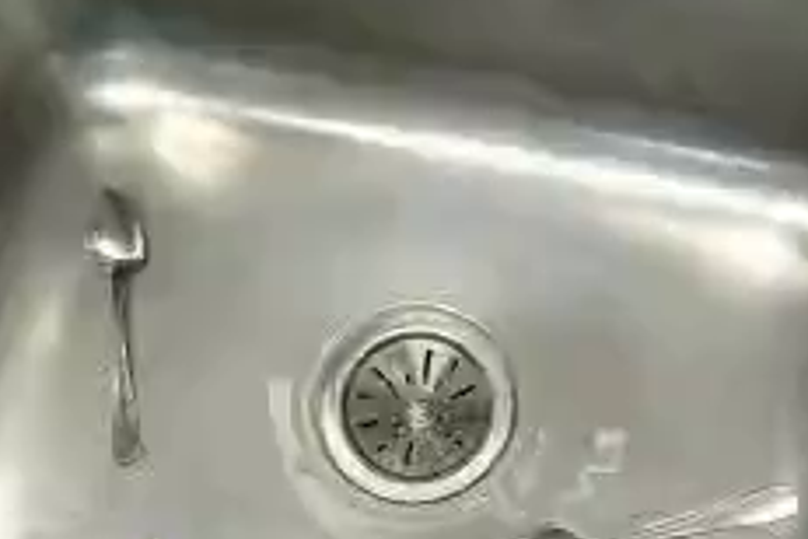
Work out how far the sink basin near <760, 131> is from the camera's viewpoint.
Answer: 45.9 cm
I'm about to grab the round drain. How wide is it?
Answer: 11.0 cm
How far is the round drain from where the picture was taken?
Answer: 47.9 cm
